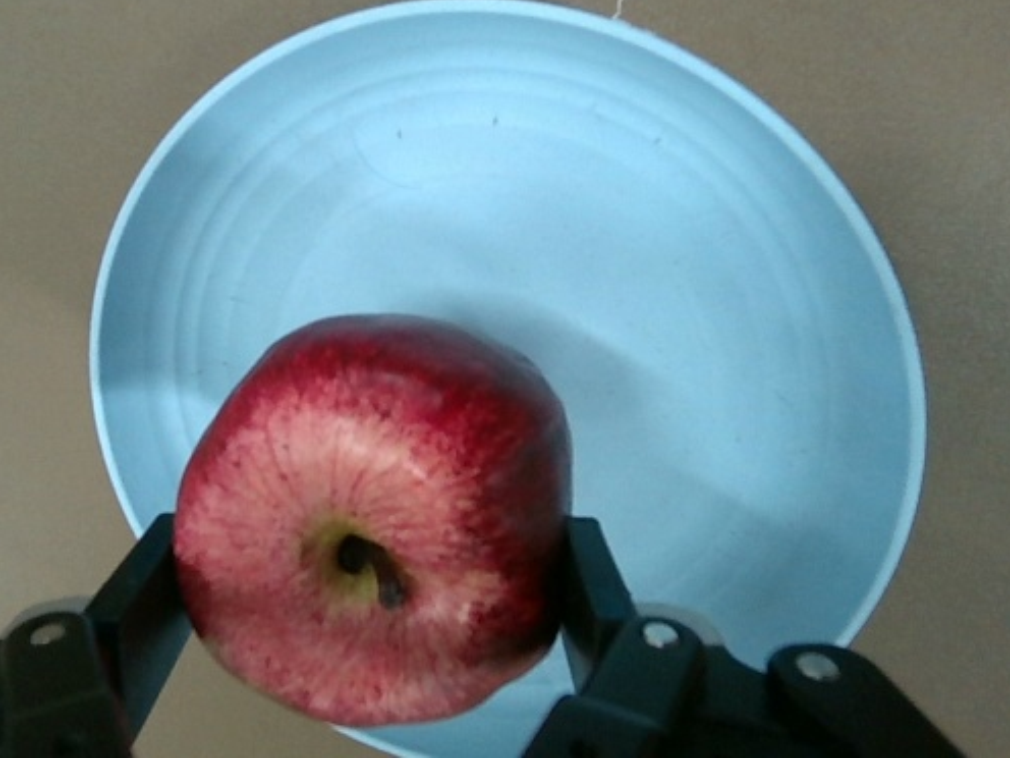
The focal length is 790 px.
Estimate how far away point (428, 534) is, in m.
0.129
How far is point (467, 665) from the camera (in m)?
0.130
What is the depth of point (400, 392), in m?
0.131
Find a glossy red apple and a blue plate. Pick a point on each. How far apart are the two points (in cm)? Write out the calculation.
Glossy red apple: pixel (373, 520), depth ≈ 13.1 cm
Blue plate: pixel (705, 310), depth ≈ 18.4 cm
Gap across the image ≈ 8.1 cm
Depth gap = 18.4 − 13.1 = 5.3 cm
Distance = √(gap across the image² + depth gap²) = √(8.1² + 5.3²) = 9.7 cm
